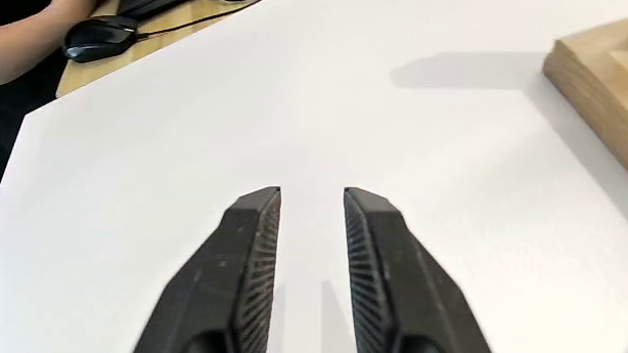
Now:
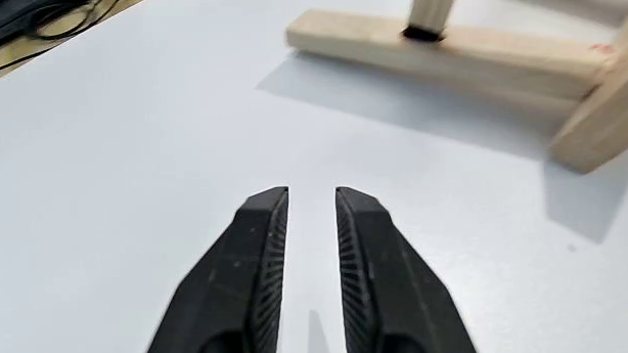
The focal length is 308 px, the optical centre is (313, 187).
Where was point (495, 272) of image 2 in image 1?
out of view
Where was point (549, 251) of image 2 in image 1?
out of view
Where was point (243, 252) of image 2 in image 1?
on the gripper
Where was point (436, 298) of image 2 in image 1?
on the gripper
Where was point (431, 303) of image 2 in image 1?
on the gripper
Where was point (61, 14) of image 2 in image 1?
out of view
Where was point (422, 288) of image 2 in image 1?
on the gripper
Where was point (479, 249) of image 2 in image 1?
out of view
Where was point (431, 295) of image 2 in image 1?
on the gripper
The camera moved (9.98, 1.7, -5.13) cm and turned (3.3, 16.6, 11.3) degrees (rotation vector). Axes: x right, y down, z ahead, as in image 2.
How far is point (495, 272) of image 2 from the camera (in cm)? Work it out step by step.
In image 1: out of view, so can't triangulate
Depth by eye: about 16.4 cm
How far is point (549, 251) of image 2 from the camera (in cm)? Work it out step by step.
In image 1: out of view, so can't triangulate
Depth by eye: about 16.6 cm
